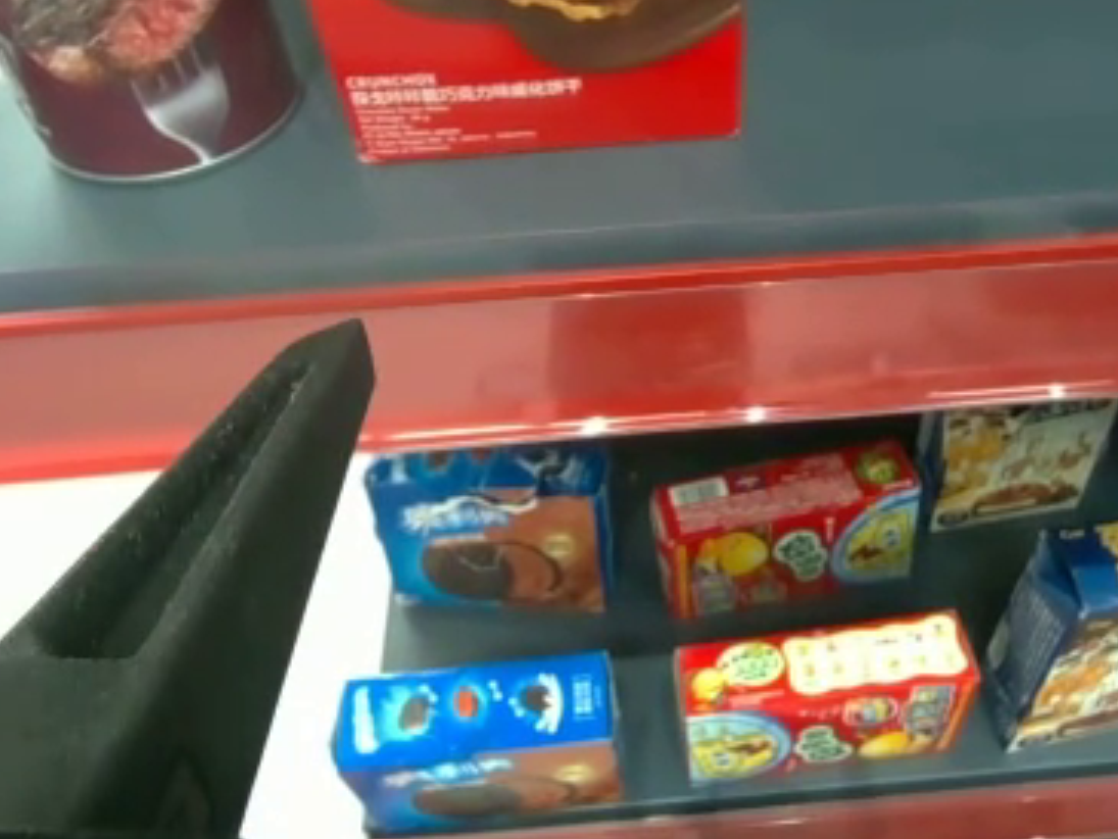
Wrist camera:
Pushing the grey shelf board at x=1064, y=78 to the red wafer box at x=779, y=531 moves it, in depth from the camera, farther
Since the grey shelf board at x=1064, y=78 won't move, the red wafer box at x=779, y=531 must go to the right in the image to meet it.
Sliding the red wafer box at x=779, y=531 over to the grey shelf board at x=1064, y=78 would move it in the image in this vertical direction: up.
